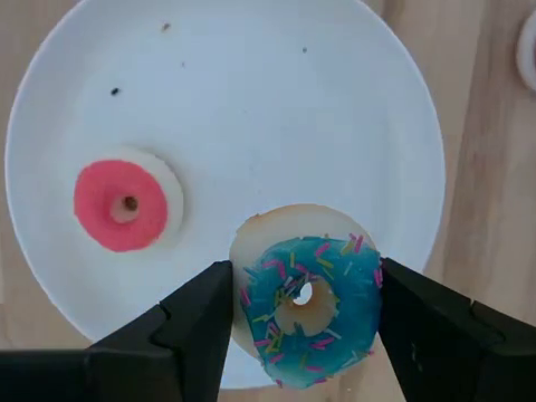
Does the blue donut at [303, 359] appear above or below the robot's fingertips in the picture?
below
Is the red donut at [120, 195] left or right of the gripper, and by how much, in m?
left by 0.075m
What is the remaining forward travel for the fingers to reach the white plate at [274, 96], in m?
0.081m
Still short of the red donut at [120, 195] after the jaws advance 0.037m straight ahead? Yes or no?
yes
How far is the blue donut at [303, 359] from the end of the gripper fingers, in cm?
2.6cm
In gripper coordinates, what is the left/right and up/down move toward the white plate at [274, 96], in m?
left by 0.006m and up by 0.045m
